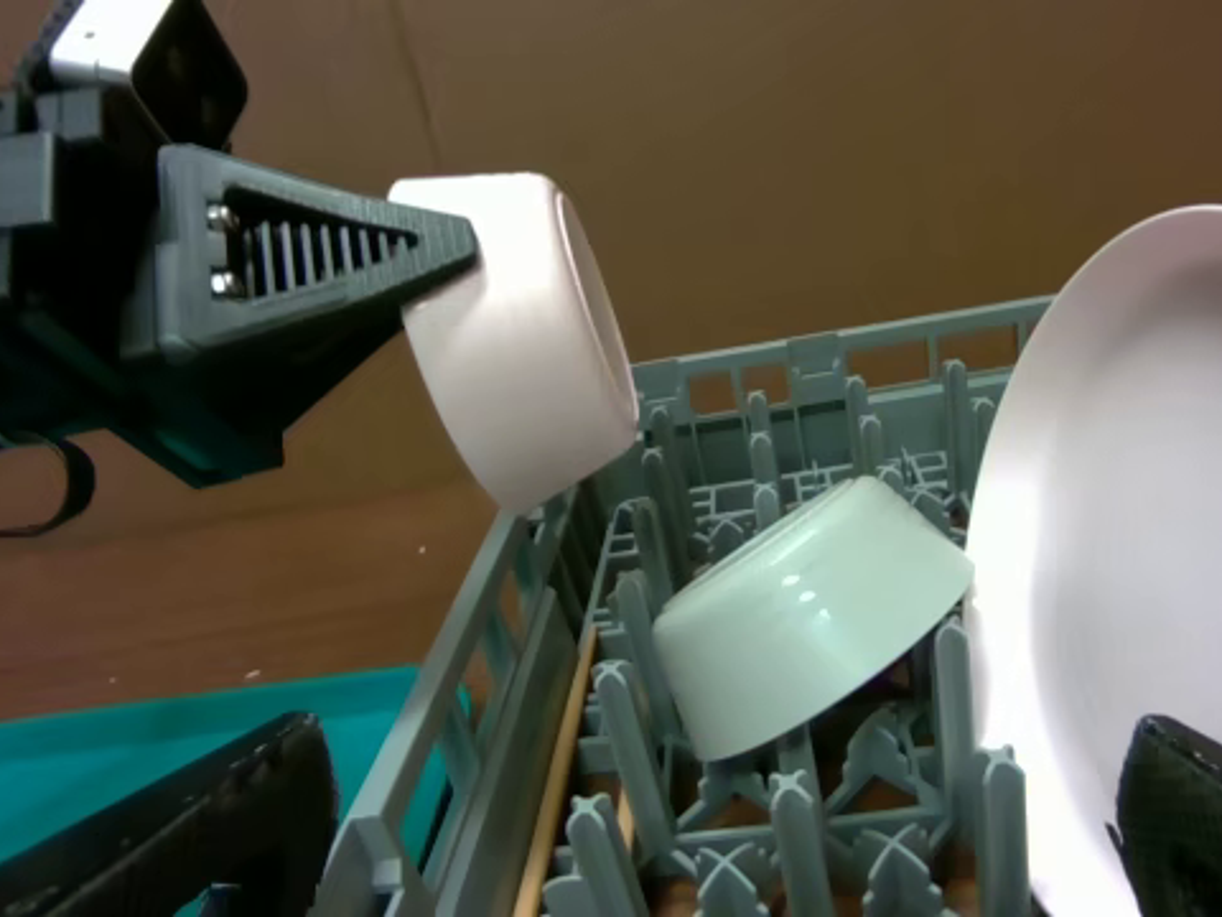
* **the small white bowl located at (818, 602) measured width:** 0.054 m
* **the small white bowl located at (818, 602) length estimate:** 0.099 m
